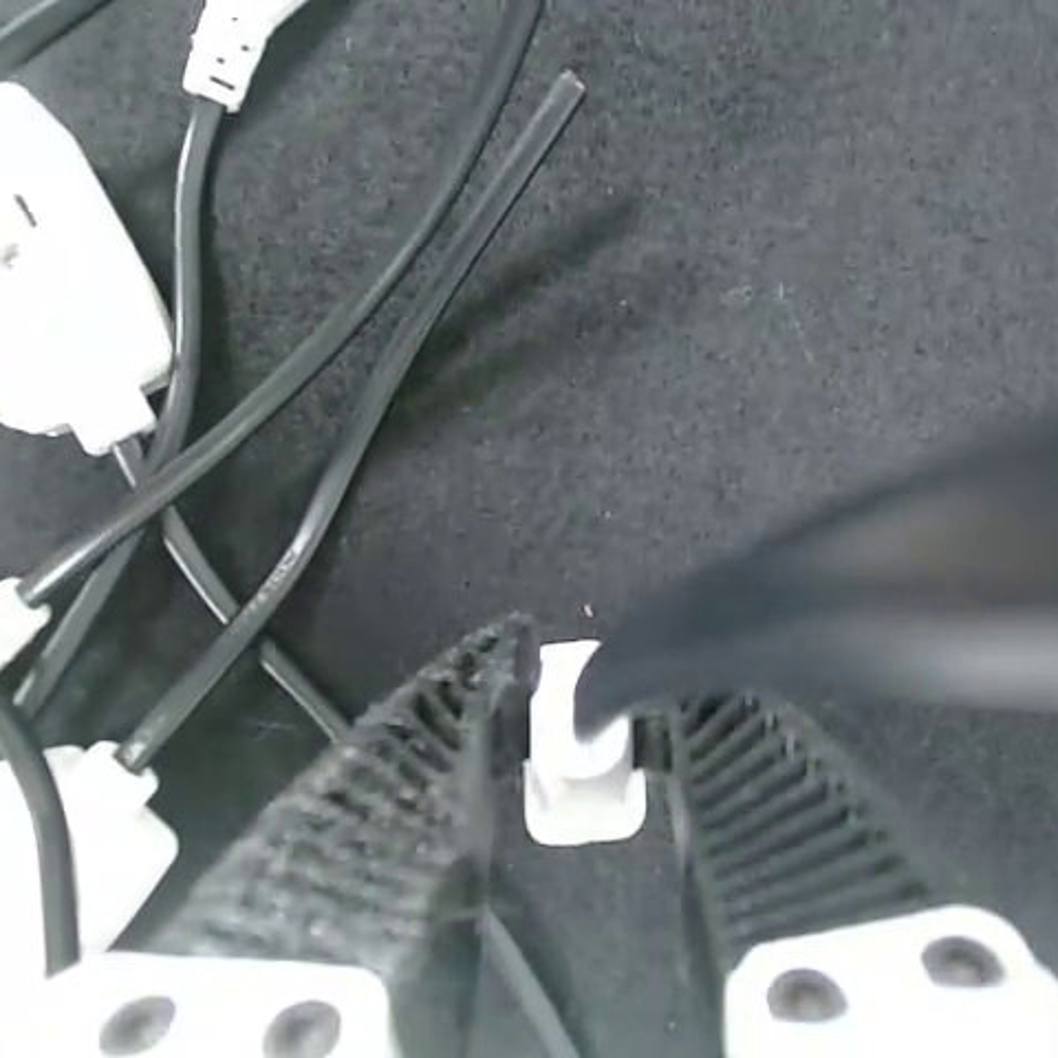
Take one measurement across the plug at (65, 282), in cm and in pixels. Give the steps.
Physical size ≈ 4.9 cm
Edge pixels: (65, 128), (65, 430)
Size in pixels = 430 − 128 = 302 px
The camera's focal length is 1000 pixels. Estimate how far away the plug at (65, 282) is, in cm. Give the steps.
Distance = focal length × physical size ÷ size in pixels = 1000 × 4.9 ÷ 302 = 16.2 cm
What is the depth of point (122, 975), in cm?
7.4
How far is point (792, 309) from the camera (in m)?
0.168
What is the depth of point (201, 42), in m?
0.169
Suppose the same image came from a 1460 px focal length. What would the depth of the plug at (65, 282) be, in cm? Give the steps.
Distance = focal length × physical size ÷ size in pixels = 1460 × 4.9 ÷ 302 = 23.7 cm
